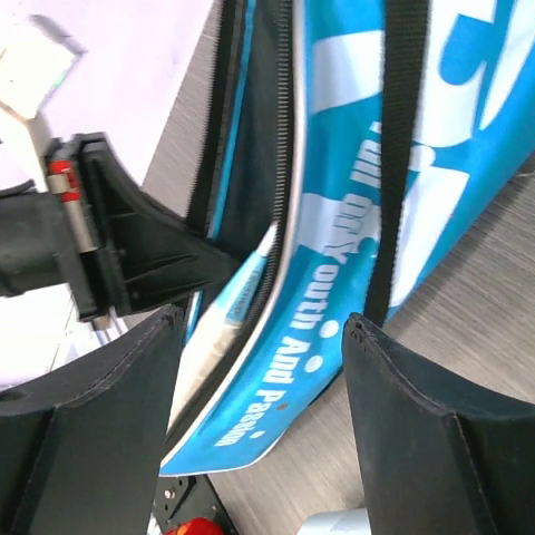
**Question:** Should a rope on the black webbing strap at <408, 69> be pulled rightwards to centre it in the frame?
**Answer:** no

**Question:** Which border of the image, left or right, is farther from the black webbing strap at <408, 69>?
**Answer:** left

